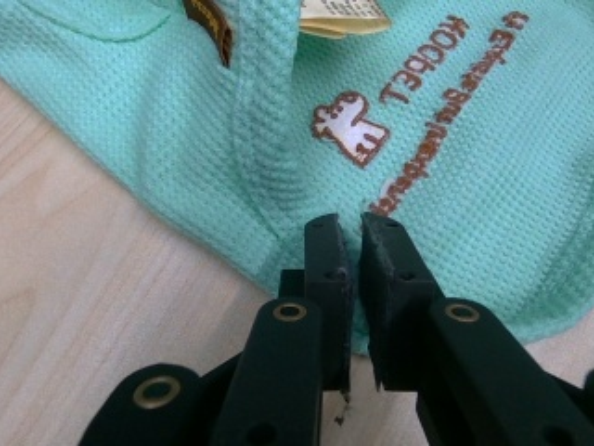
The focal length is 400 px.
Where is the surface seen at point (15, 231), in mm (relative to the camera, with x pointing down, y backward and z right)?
(2, -121, -82)

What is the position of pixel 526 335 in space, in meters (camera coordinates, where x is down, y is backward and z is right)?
(0.025, -0.088, 0.052)

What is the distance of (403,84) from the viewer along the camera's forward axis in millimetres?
116

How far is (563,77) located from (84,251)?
15.2 cm

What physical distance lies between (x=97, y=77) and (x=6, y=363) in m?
0.08

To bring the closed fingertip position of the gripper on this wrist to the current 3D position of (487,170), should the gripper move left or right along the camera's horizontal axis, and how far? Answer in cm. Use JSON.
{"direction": "right", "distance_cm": 3.5}

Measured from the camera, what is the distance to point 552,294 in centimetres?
9.3

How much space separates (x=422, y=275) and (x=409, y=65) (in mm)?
74

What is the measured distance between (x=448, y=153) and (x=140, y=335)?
9.7 centimetres

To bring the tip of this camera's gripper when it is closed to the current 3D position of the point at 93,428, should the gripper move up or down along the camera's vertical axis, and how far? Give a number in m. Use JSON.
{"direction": "down", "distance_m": 0.018}

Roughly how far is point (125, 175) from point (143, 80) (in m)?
0.03

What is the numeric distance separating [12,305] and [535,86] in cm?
16.3

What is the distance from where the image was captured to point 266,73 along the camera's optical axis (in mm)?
87

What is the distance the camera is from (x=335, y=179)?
0.10 meters

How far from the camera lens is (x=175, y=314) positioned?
11.3 cm

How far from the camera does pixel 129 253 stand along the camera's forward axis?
0.12 meters

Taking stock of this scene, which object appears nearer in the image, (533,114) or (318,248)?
(318,248)

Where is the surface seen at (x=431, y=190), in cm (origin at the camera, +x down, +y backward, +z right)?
(-0.8, -10.2, 3.5)

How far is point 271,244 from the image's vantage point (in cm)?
9.6

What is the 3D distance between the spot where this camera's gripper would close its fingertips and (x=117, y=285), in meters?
0.07

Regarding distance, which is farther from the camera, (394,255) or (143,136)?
(143,136)

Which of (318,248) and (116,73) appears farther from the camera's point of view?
(116,73)

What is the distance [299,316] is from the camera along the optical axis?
0.225 feet

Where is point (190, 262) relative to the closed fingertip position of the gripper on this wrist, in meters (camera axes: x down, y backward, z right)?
(0.004, -0.004, -0.045)

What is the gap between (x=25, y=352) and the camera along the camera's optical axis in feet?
0.36
